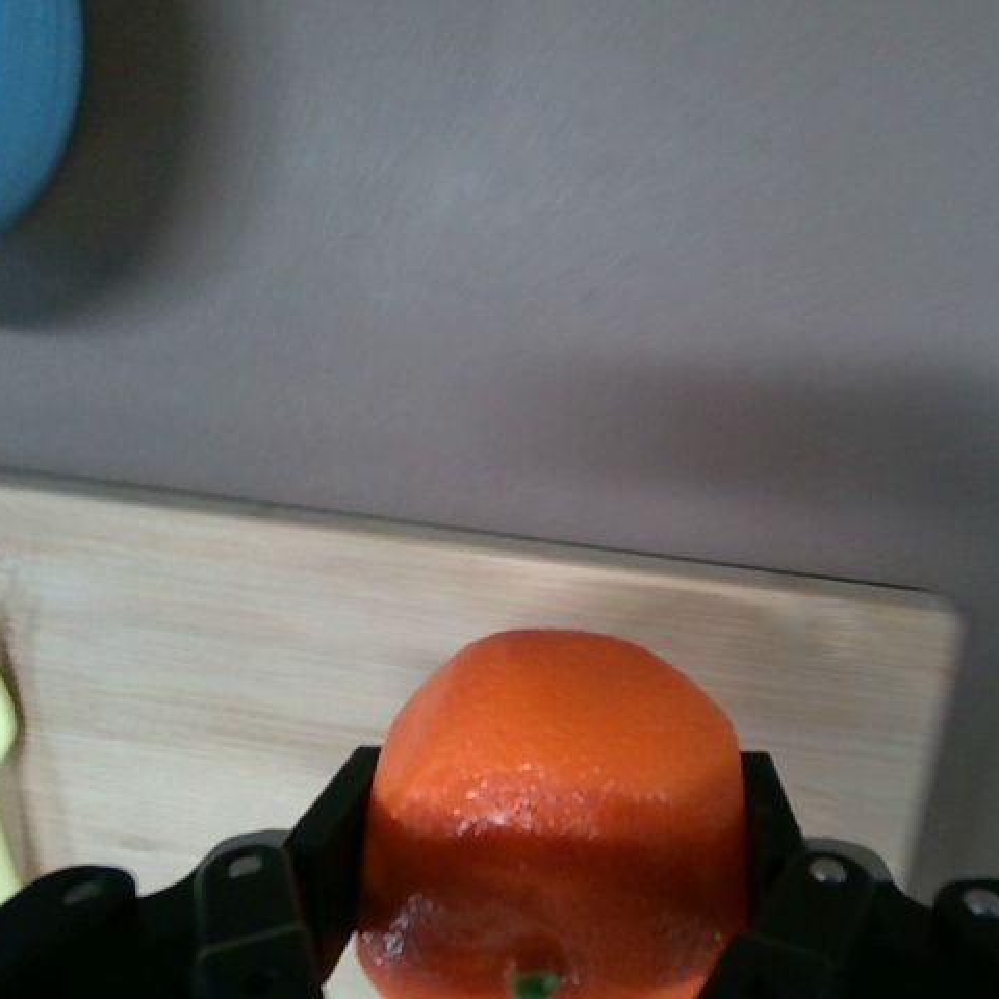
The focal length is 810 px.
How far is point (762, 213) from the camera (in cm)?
19.6
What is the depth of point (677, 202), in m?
0.197
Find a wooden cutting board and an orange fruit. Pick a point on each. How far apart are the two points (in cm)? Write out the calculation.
Wooden cutting board: pixel (205, 656), depth: about 22.5 cm
Orange fruit: pixel (556, 841), depth: about 11.9 cm
Gap in the image plane: about 10.6 cm
Depth gap = 22.5 - 11.9 = 10.6 cm
Straight-line distance = sqrt(gap in the image plane^2 + depth gap^2) = sqrt(10.6^2 + 10.6^2) = 15.0 cm
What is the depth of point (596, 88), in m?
0.193
